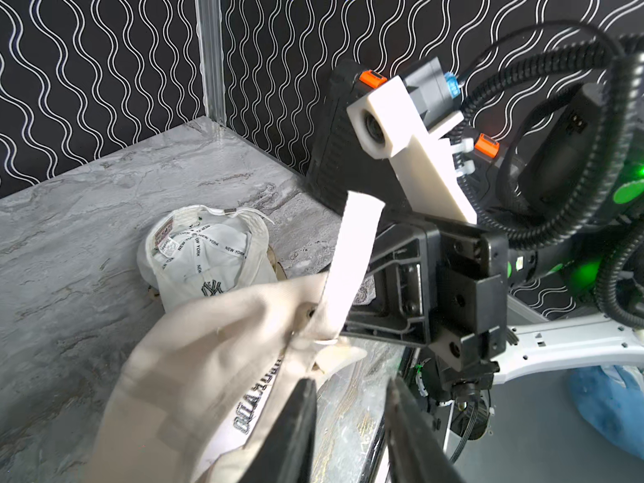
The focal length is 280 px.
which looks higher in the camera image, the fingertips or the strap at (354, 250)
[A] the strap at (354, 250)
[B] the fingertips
[A] the strap at (354, 250)

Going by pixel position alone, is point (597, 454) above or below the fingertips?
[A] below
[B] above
[A] below

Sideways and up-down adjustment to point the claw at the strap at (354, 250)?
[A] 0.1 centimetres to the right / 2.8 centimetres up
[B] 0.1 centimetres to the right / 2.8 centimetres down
[A] 0.1 centimetres to the right / 2.8 centimetres up

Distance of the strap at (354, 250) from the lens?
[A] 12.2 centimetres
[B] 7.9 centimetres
[A] 12.2 centimetres

